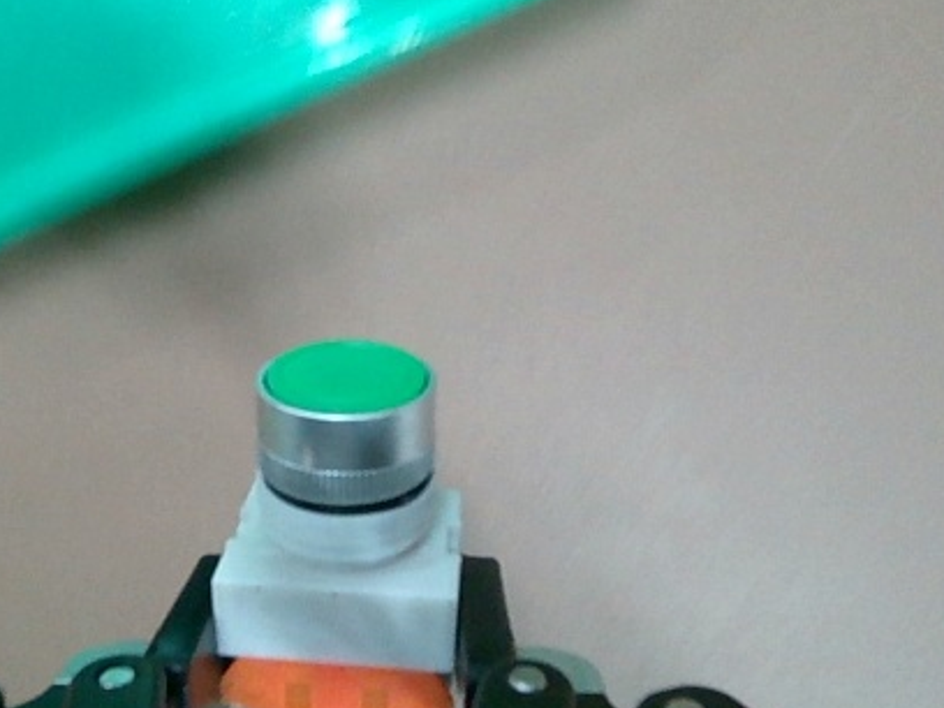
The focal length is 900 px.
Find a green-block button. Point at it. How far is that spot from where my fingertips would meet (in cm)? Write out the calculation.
Where the fingertips would meet: at (346, 645), depth ≈ 16.4 cm
Green-block button: at (341, 375), depth ≈ 13.4 cm
Forward = object depth − fingertip depth = 13.4 − 16.4 = -3.0 cm
Right of the fingertips ≈ 0.1 cm
Down from the fingertips ≈ -5.2 cm
Distance = √(forward² + right² + down²) = √((-3.0)² + 0.1² + (-5.2)²) = 6.0 cm
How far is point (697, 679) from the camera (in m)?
0.285
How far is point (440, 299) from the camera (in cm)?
26.8
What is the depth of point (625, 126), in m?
0.264
